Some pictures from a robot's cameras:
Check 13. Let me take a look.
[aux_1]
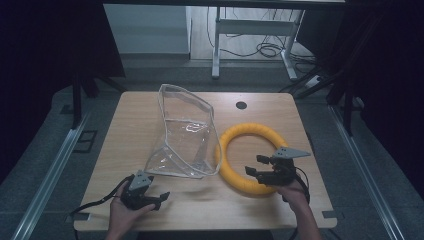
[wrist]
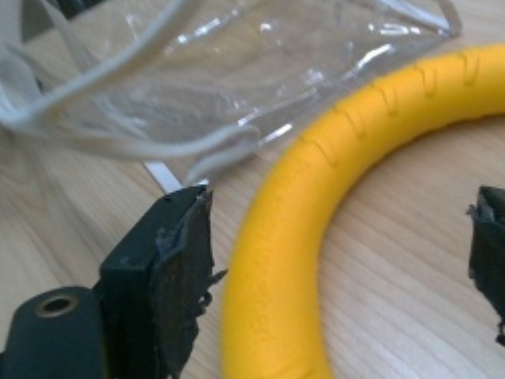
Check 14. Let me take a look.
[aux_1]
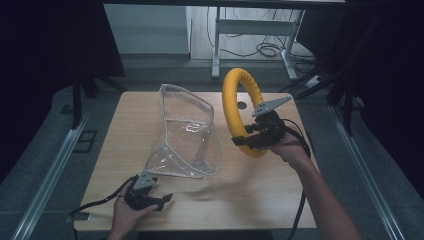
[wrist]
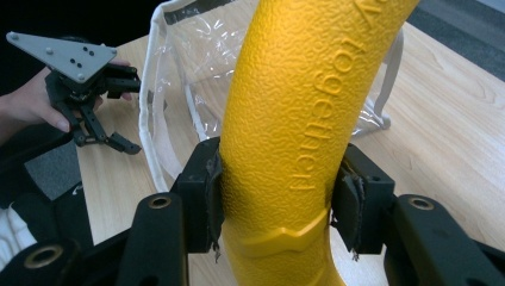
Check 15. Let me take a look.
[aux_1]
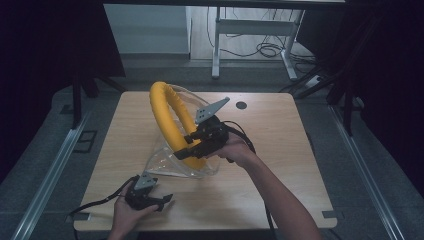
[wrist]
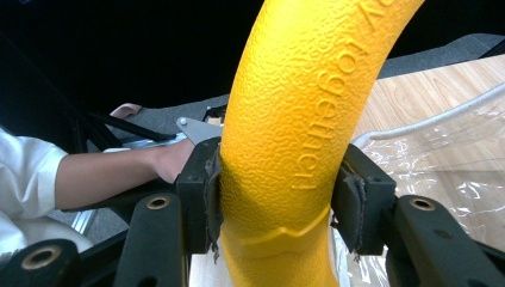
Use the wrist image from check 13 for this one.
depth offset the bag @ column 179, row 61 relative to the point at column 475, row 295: 8.6 inches
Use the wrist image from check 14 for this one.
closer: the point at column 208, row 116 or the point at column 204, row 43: the point at column 208, row 116
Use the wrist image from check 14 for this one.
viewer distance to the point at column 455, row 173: 12.1 inches
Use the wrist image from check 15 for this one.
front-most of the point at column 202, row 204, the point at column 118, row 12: the point at column 202, row 204
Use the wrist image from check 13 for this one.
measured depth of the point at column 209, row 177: 11.1 inches
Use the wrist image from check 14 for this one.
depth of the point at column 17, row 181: 17.7 inches
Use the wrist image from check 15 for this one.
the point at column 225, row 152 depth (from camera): 3.2 inches
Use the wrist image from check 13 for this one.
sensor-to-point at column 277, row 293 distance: 6.7 inches
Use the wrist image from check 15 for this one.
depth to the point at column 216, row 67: 48.7 inches
